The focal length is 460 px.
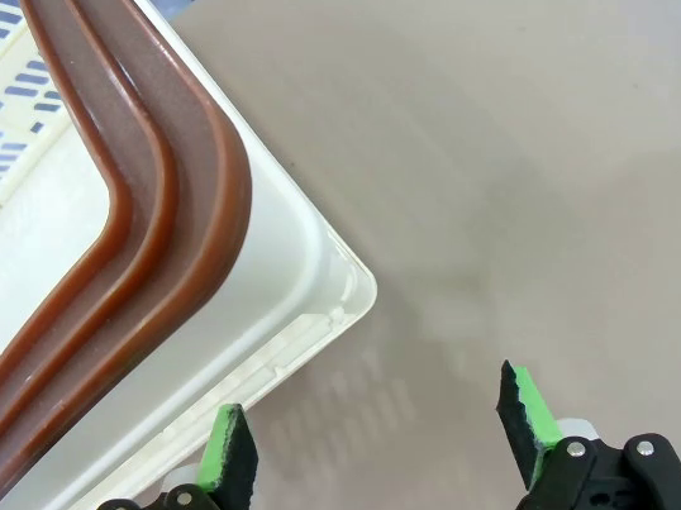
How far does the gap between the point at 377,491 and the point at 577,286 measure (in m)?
0.159

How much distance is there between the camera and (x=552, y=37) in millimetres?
251

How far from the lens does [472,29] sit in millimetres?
260

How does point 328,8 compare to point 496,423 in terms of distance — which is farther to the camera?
point 328,8

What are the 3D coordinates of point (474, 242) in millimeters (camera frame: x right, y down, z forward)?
(73, -7, 243)

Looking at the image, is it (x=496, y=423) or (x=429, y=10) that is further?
(x=429, y=10)

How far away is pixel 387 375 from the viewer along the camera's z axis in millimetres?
241

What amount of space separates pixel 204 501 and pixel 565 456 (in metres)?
0.080

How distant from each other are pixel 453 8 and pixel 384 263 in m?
0.174

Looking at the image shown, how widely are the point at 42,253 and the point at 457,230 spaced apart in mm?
281

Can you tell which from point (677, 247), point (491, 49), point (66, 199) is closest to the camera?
point (677, 247)

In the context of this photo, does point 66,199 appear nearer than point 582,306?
No

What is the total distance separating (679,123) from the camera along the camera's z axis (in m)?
0.231

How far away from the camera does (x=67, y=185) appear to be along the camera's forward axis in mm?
287

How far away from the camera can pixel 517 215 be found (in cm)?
24.1

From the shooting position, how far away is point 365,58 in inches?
10.55

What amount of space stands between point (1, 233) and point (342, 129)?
0.276 m

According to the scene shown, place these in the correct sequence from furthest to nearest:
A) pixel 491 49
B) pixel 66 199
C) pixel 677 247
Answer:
1. pixel 66 199
2. pixel 491 49
3. pixel 677 247

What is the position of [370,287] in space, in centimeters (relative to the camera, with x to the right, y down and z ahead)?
(1.6, 1.7, 23.9)

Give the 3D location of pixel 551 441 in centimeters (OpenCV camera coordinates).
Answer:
(5.0, 4.4, 9.4)

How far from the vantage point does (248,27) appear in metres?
0.285

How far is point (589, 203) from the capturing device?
9.27 inches

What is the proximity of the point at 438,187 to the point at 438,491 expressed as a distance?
0.556 feet
